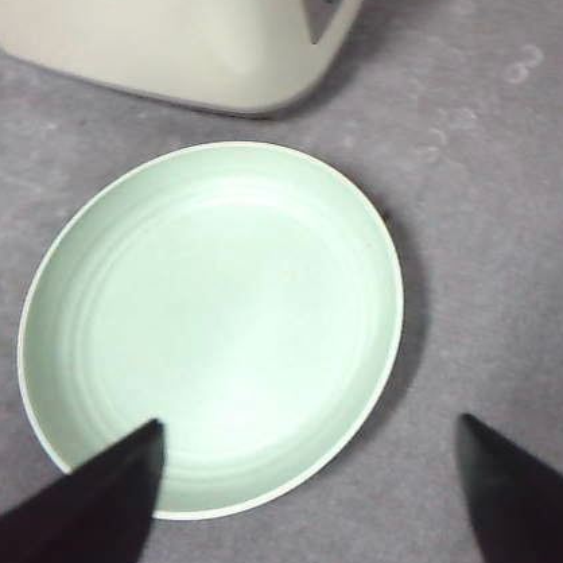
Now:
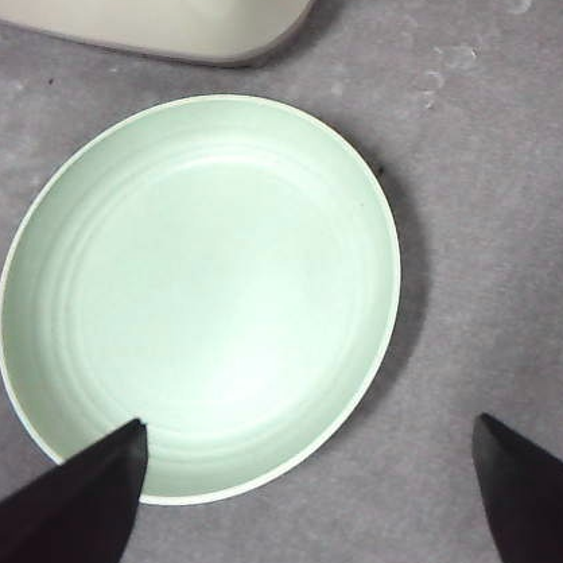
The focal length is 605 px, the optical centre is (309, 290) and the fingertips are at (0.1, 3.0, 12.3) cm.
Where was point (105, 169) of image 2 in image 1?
[129, 204]
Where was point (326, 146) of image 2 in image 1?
[337, 190]
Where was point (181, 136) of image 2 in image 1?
[202, 177]
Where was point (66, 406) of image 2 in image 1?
[79, 424]
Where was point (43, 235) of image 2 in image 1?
[67, 263]
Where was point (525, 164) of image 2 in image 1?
[519, 216]
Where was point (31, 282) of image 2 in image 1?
[53, 306]
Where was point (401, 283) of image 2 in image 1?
[403, 318]
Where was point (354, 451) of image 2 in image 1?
[354, 475]
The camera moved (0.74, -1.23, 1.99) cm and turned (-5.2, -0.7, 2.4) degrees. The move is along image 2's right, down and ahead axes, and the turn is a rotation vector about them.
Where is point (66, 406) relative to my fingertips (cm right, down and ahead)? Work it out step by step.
Match in image 1: (79, 424)
Lens distortion: small
Without the rotation = (79, 424) rotated by (5.2, 0.7, -2.4) degrees = (96, 376)
Shift in x = 96 - 66 = 30 px
Pixels from centre = 96 - 309 = -213 px
Depth = (focal length * move right - pixels from centre * move ahead) / shift = (605 * 0.74 - (-213) * 1.99) / 30 = (447.7 - (-423.87)) / 30 = 871.57 / 30 = 29.1 cm
Right of the camera = (x - centre x) * depth / focal length = (66 - 309) * 29.1 / 605 = -11.7 cm
Down from the camera = (y - centre y) * depth / focal length = (406 - 290) * 29.1 / 605 = 5.6 cm
Offset = (right, down, depth) - fingertips = (-11.7, 5.6, 29.1) - (0.1, 3.0, 12.3) = (-11.8, 2.6, 16.8) cm
Between the fingers? no
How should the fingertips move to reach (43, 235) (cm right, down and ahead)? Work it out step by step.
Match in image 1: (67, 263)
Lens distortion: small
Without the rotation = (67, 263) rotated by (5.2, 0.7, -2.4) degrees = (72, 218)
Shift in x = 72 - 43 = 29 px
Pixels from centre = 72 - 309 = -237 px
Depth = (focal length * move right - pixels from centre * move ahead) / shift = (605 * 0.74 - (-237) * 1.99) / 29 = (447.7 - (-471.63)) / 29 = 919.33 / 29 = 31.7 cm
Right of the camera = (x - centre x) * depth / focal length = (43 - 309) * 31.7 / 605 = -13.9 cm
Down from the camera = (y - centre y) * depth / focal length = (235 - 290) * 31.7 / 605 = -2.9 cm
Offset = (right, down, depth) - fingertips = (-13.9, -2.9, 31.7) - (0.1, 3.0, 12.3) = (-14.0, -5.9, 19.4) cm
Between the fingers? no
